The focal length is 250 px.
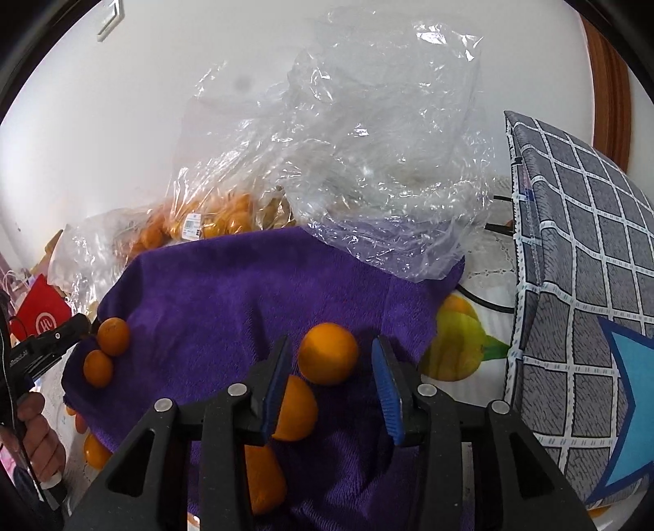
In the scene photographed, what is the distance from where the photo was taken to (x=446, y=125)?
0.13 meters

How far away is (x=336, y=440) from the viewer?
110 mm

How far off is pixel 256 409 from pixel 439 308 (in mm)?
134

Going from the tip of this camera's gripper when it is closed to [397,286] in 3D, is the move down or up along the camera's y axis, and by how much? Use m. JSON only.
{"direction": "up", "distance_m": 0.032}

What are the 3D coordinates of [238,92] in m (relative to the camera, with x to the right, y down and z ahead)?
(-0.132, -0.262, 0.265)

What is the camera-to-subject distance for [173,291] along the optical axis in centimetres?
23.9

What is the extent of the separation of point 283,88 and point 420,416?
34.4 centimetres

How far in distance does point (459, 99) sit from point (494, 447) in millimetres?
167

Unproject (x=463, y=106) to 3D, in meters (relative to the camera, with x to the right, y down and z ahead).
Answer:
(0.079, -0.103, 0.109)

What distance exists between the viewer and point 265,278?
8.38 inches

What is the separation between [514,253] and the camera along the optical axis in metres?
0.17

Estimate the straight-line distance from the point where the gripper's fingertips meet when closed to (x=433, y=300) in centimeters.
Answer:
6.4

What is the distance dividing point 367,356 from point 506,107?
369 millimetres

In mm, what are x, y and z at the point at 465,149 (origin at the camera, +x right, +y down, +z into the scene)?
(88, -85, 133)

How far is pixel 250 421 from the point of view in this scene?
0.214ft

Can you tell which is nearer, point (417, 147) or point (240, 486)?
point (240, 486)

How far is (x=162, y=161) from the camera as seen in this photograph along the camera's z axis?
1.161 ft

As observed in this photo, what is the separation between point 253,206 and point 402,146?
0.625 ft

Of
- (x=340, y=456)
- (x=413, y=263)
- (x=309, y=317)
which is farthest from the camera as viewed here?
(x=309, y=317)

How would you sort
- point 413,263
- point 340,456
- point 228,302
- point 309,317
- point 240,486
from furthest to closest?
point 228,302
point 309,317
point 413,263
point 340,456
point 240,486

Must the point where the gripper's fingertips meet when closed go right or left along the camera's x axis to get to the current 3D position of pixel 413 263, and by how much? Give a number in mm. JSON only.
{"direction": "right", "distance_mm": 46}

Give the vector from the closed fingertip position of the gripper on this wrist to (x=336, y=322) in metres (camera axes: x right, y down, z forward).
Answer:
(0.002, -0.007, 0.037)

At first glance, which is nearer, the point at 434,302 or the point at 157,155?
the point at 434,302

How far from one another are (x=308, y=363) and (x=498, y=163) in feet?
1.22

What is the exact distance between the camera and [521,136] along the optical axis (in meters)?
0.15

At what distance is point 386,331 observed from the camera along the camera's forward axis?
5.02 inches

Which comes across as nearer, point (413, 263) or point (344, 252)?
point (413, 263)
